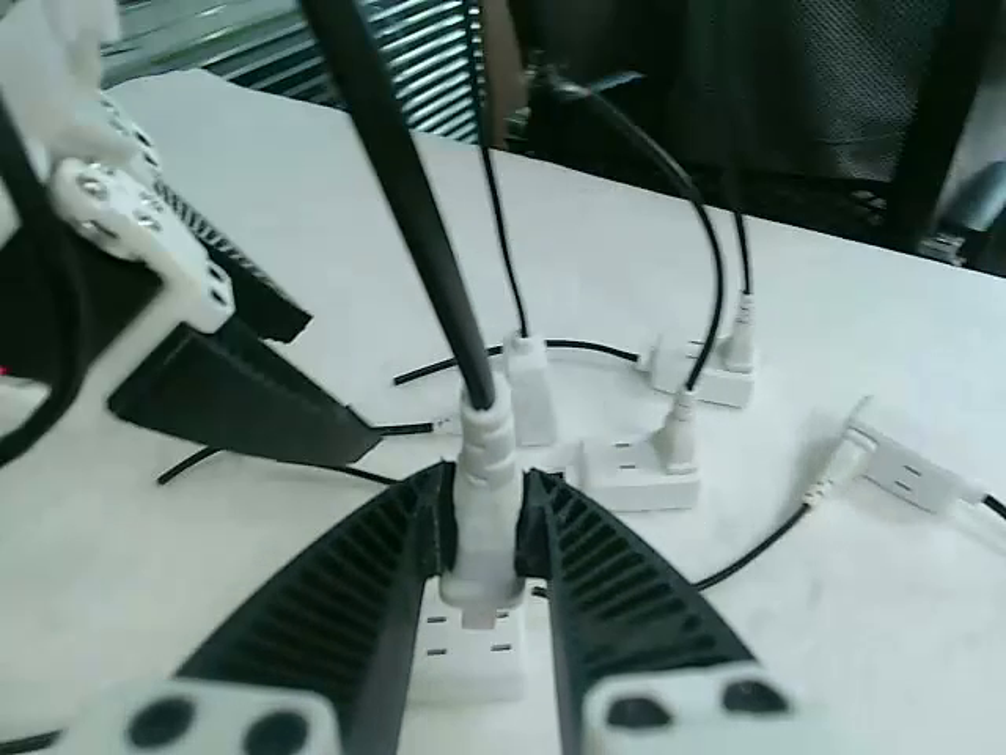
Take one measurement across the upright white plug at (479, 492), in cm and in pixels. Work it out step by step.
Real span ≈ 1.2 cm
Endpoints: (453, 492), (520, 494)
Span in the image = sqrt((520 - 453)^2 + (494 - 492)^2) = 67 px
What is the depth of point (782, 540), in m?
0.287
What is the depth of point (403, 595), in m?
0.100
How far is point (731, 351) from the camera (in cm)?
34.0
